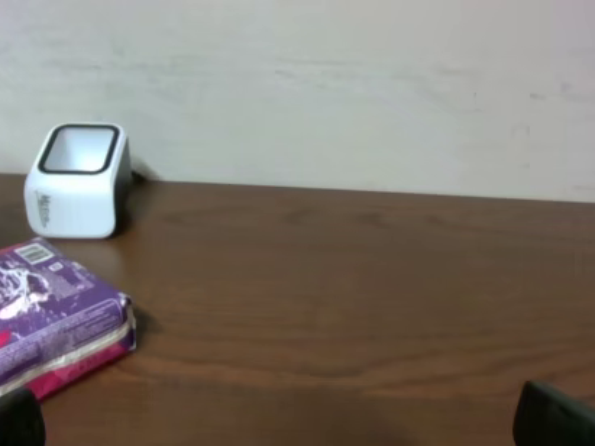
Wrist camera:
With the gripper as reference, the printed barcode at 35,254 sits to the left.
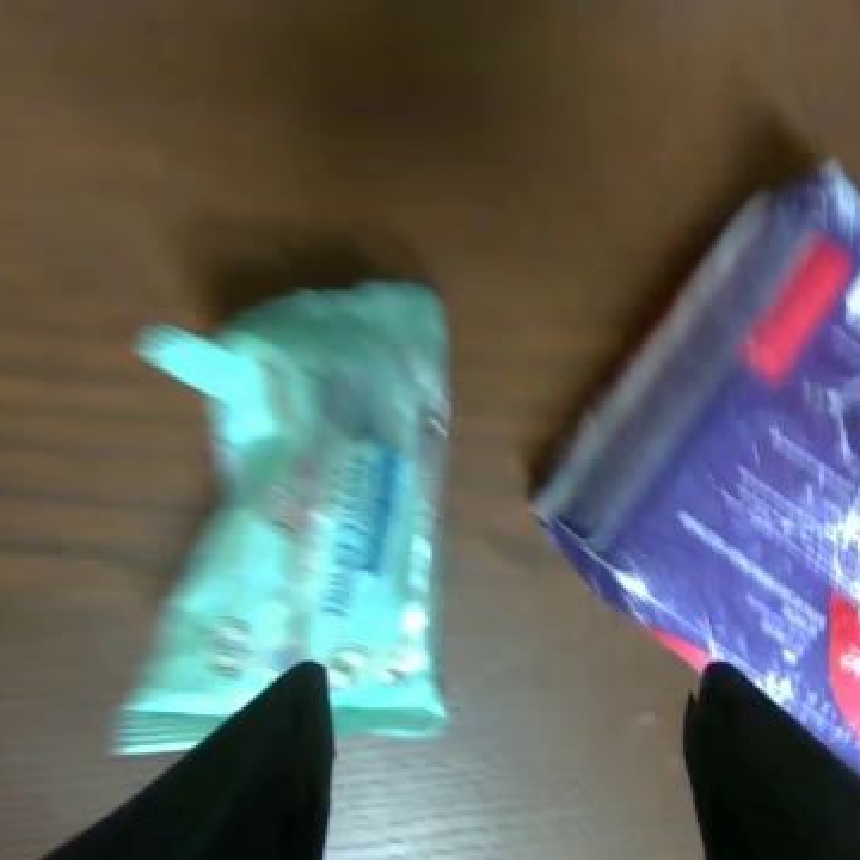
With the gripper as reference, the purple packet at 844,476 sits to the right.
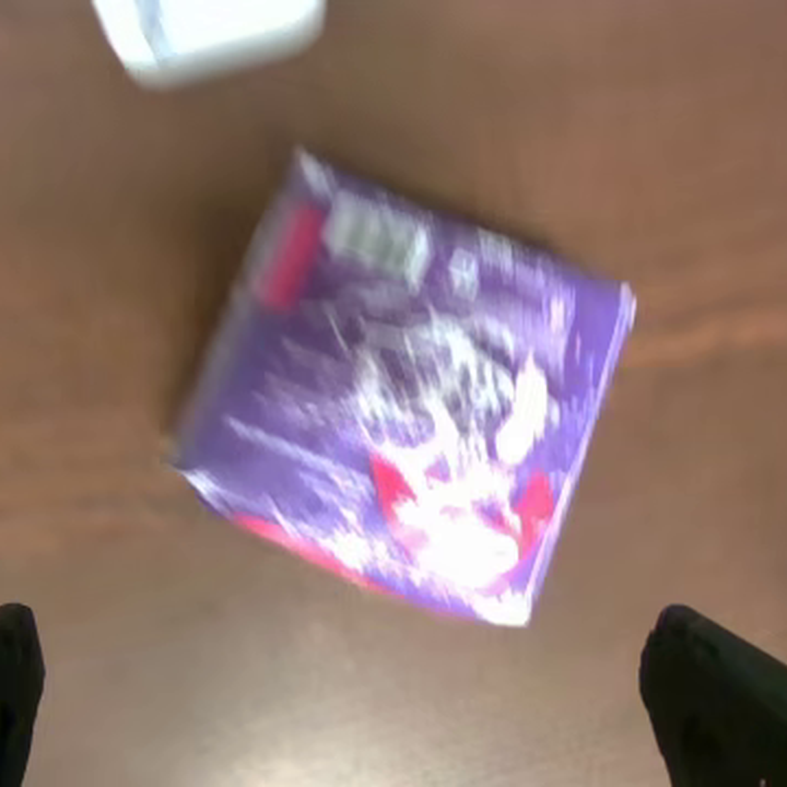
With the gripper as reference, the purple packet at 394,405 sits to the right.
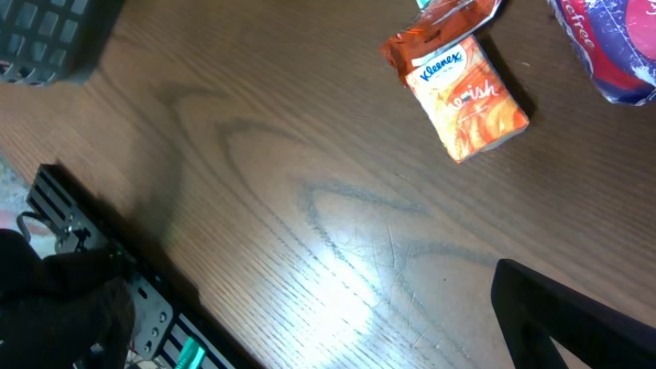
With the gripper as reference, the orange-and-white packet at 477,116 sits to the right.
